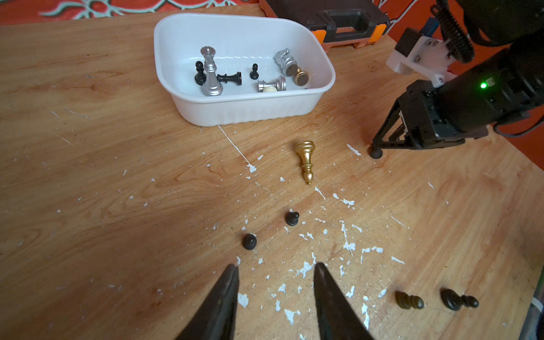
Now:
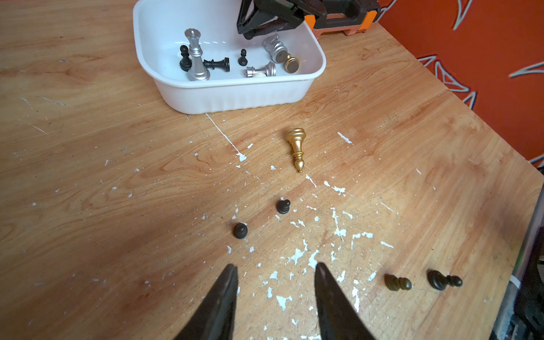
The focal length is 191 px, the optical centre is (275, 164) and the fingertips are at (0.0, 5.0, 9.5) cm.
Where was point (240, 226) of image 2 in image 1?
[249, 237]
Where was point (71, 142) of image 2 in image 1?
[93, 152]
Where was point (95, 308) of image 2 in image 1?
[110, 313]
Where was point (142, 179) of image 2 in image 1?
[157, 189]
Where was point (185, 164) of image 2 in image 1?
[197, 175]
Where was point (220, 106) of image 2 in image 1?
[232, 118]
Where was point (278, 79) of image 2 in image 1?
[288, 93]
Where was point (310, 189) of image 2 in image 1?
[319, 201]
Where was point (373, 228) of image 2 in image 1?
[383, 242]
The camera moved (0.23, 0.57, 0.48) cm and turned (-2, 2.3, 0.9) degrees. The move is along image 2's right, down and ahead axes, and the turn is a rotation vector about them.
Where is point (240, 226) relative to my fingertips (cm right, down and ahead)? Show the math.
In image 1: (249, 237)
Lens distortion: small
With the camera's turn undone = (249, 237) rotated by (2, -2.3, -0.9) degrees = (243, 230)
Parallax in y = 230 - 226 = 4 px, too small to triangulate
Depth ~ 20.9 cm
Right of the camera ~ -3.8 cm
Down from the camera ~ 6.3 cm
From the fingertips = (right, down, depth) - fingertips = (-3.8, 6.3, 20.9) - (0.0, 5.0, 9.5) = (-3.8, 1.3, 11.4) cm
If I closed now, would that point be between the fingertips? no
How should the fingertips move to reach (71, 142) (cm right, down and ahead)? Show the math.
In image 1: (93, 152)
Lens distortion: small
With the camera's turn undone = (93, 152) rotated by (2, -2.3, -0.9) degrees = (77, 148)
Parallax in x = 77 - 71 = 6 px, too small to triangulate
Depth ~ 21.3 cm
Right of the camera ~ -22.8 cm
Down from the camera ~ -2.3 cm
From the fingertips = (right, down, depth) - fingertips = (-22.8, -2.3, 21.3) - (0.0, 5.0, 9.5) = (-22.8, -7.3, 11.8) cm
If I closed now, would that point be between the fingertips? no
